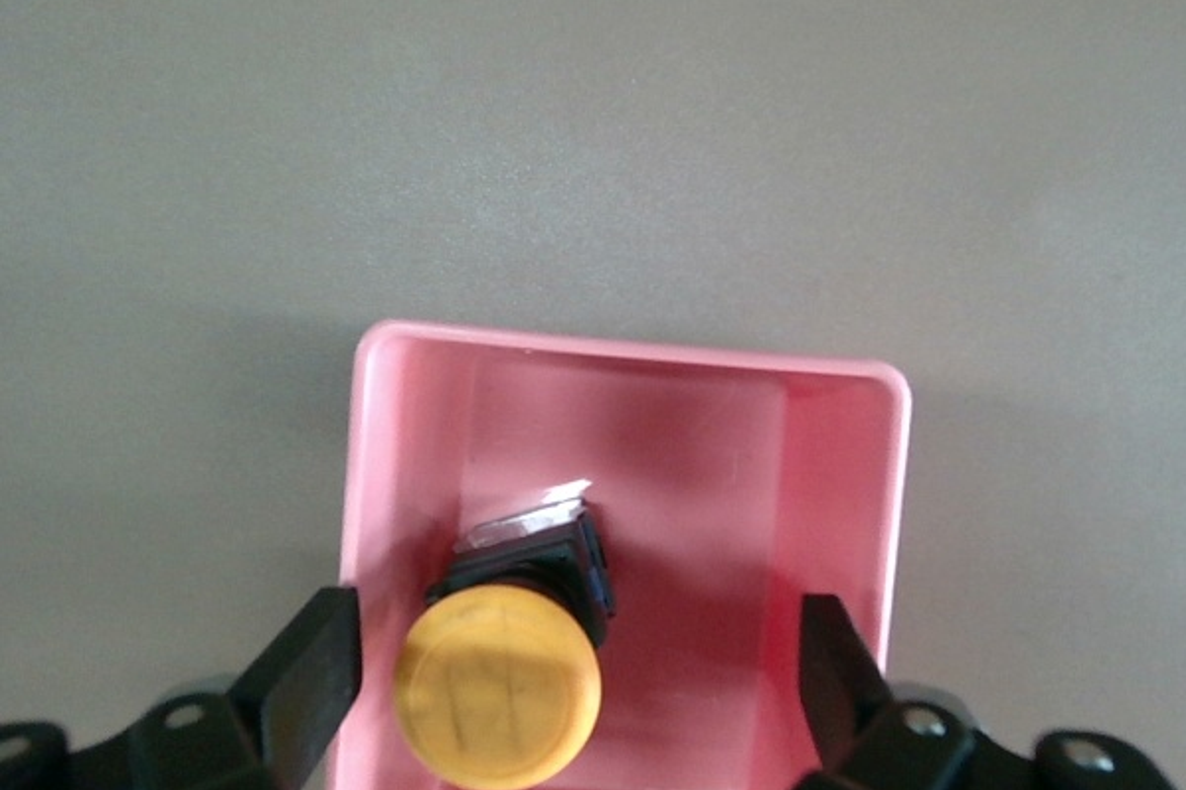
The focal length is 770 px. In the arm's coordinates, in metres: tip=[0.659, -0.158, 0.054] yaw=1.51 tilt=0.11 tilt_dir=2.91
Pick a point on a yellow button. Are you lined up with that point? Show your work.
Yellow button: at (499, 678)
Where the gripper would land: (587, 613)
Offset right in the picture ≈ -0.016 m
Offset up in the picture ≈ -0.004 m
Picture right, in the arm's axes = (cos(yaw), sin(yaw)) = (cos(1.51), sin(1.51)) = (0.061, 0.998)
Picture up, in the arm's axes = (-sin(yaw), cos(yaw)) = (-0.998, 0.061)
Move = offset right * picture right + offset up * picture up = -0.016 * (0.061, 0.998) + (-0.004) * (-0.998, 0.061) = (0.003, -0.016) m
Goal = tip + move = (0.659, -0.158) + (0.003, -0.016) = (0.662, -0.174) m
Length of the move = sqrt(0.003^2 + (-0.016)^2) = 0.016 m
Lined up (within 0.02 m)? 0.016 < 0.02, so yes
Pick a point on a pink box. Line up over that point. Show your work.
Pink box: at (744, 471)
Where the gripper would land: (587, 613)
Offset right in the picture ≈ 0.043 m
Offset up in the picture ≈ 0.020 m
Picture right, in the arm's axes = (cos(yaw), sin(yaw)) = (cos(1.51), sin(1.51)) = (0.061, 0.998)
Picture up, in the arm's axes = (-sin(yaw), cos(yaw)) = (-0.998, 0.061)
Move = offset right * picture right + offset up * picture up = 0.043 * (0.061, 0.998) + 0.020 * (-0.998, 0.061) = (-0.017, 0.044) m
Goal = tip + move = (0.659, -0.158) + (-0.017, 0.044) = (0.642, -0.114) m
Length of the move = sqrt((-0.017)^2 + 0.044^2) = 0.047 m
Lined up already (within 0.02 m)? 0.047 >= 0.02, so no
